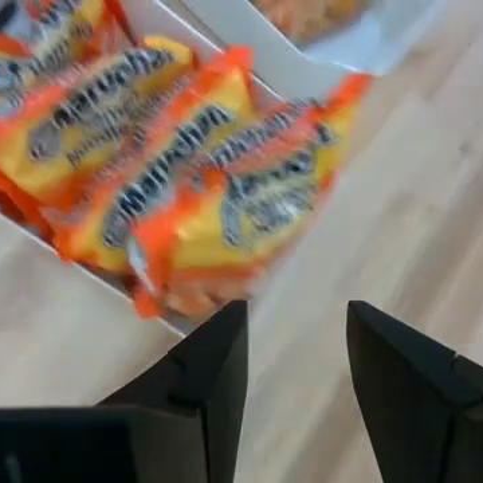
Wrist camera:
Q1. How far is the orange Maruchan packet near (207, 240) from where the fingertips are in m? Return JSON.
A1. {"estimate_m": 0.068}

